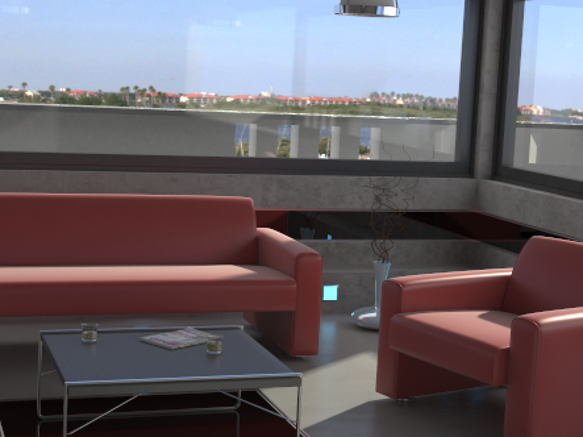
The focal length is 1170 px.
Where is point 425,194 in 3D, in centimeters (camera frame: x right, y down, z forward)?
(103, -19, 891)

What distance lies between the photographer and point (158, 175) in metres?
8.23

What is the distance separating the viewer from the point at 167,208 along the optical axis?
7.47m

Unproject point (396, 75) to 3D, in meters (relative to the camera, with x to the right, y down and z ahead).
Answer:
(0.80, -1.09, 8.86)

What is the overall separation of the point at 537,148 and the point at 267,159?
6.51 feet

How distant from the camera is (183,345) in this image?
18.0ft

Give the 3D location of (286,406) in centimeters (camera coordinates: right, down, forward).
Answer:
(-3, 97, 609)

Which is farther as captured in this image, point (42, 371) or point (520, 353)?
point (42, 371)

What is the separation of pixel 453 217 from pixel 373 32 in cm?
156

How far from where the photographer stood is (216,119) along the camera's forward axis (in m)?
8.46

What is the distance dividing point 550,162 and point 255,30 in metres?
2.33

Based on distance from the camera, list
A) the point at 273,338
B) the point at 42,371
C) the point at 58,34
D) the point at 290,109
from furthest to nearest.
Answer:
the point at 290,109, the point at 58,34, the point at 273,338, the point at 42,371

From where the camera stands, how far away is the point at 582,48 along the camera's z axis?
26.2 feet

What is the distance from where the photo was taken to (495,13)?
8.89 m

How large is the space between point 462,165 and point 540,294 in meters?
2.93

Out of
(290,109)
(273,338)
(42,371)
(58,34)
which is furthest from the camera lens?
(290,109)

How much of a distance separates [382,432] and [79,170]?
3.37m

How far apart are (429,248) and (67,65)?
3.05 metres

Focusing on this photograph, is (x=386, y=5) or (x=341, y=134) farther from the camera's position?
(x=341, y=134)

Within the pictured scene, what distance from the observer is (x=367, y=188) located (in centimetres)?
874

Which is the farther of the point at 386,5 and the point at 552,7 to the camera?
the point at 552,7

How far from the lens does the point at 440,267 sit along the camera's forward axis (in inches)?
348

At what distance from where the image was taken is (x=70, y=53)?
8067 mm
